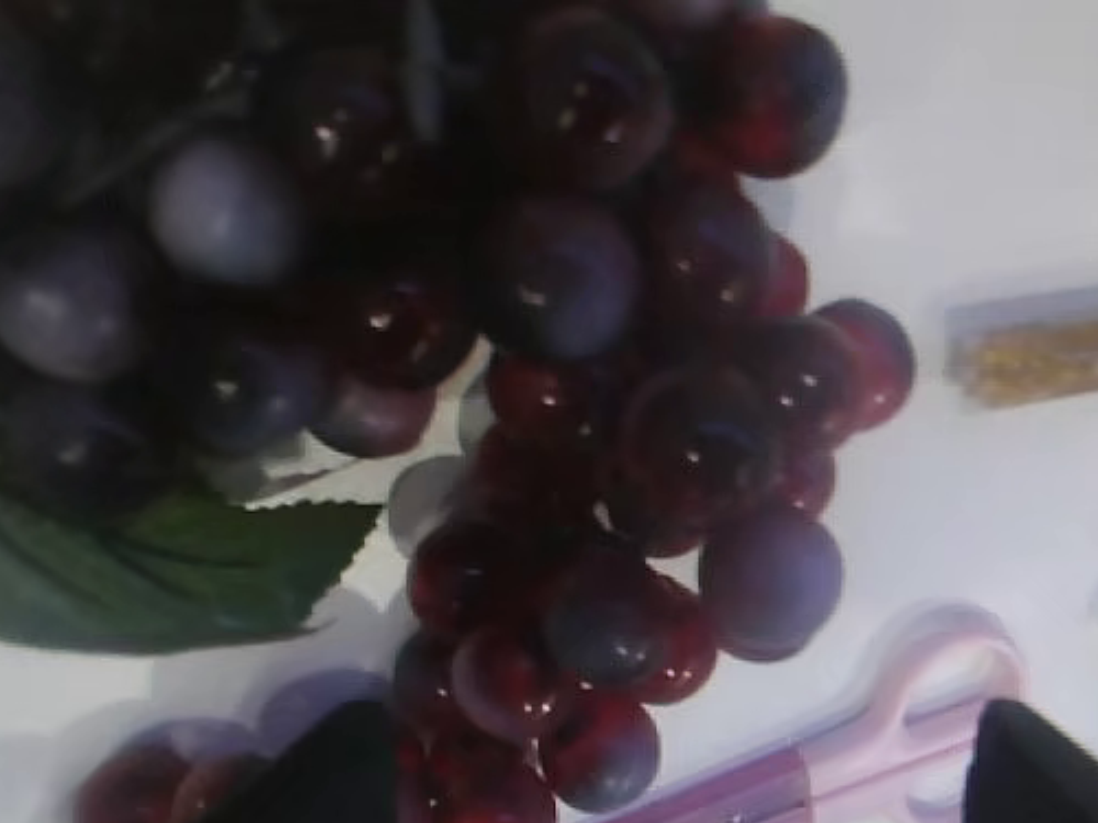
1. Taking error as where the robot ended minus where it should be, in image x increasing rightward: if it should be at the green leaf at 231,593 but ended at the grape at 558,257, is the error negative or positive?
positive
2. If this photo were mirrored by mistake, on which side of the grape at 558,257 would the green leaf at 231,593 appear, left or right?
right
